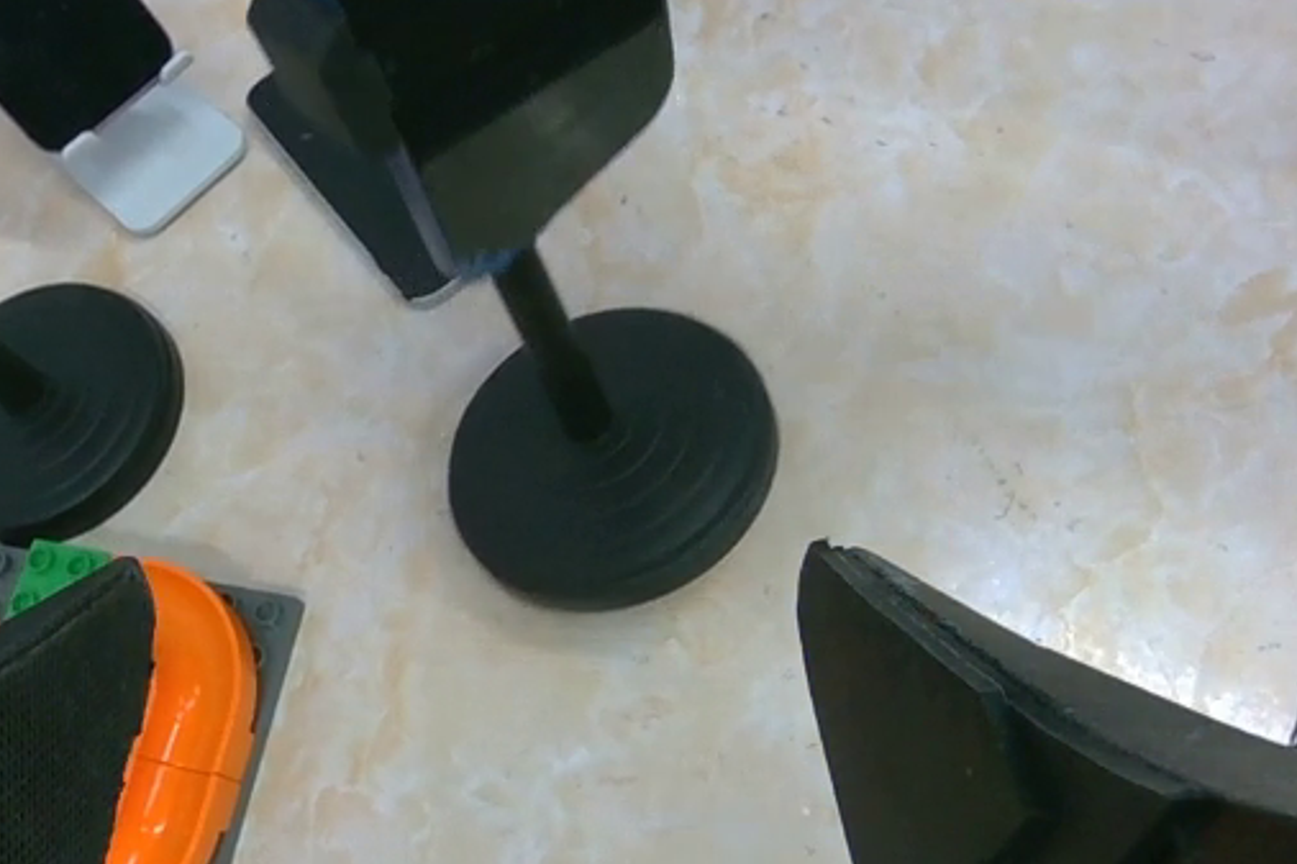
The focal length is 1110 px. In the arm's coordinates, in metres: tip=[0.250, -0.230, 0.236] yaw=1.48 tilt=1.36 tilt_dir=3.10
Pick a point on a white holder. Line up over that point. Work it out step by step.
White holder: pixel (155, 160)
Where the gripper would land: (655, 825)
Gap right in the image: about -0.198 m
Gap up in the image: about 0.283 m
Image right, in the arm's axes = (cos(yaw), sin(yaw)) = (cos(1.48), sin(1.48)) = (0.091, 0.996)
Image up, in the arm's axes = (-sin(yaw), cos(yaw)) = (-0.996, 0.091)
Move = gap right * image right + gap up * image up = -0.198 * (0.091, 0.996) + 0.283 * (-0.996, 0.091) = (-0.300, -0.171) m
Goal = tip + move = (0.250, -0.230) + (-0.300, -0.171) = (-0.050, -0.401) m
Length of the move = sqrt((-0.300)^2 + (-0.171)^2) = 0.345 m
Lined up before moving (within 0.02 m)? 0.345 >= 0.02, so no
